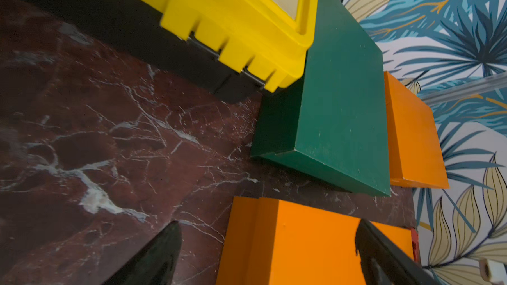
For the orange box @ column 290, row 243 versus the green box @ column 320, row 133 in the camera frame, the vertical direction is down.
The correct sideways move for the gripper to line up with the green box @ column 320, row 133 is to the right.
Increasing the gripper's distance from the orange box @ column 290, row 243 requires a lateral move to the left.
